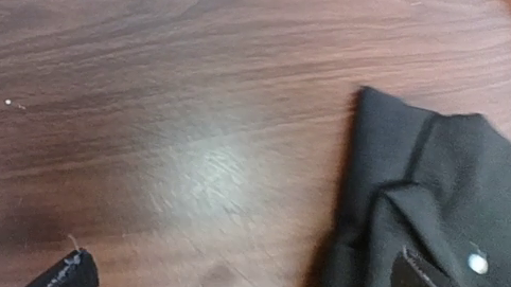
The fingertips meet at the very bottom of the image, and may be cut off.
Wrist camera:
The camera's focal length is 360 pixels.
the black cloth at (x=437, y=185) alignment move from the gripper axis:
5.0 inches right and 2.2 inches down
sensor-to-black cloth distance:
8.1 inches
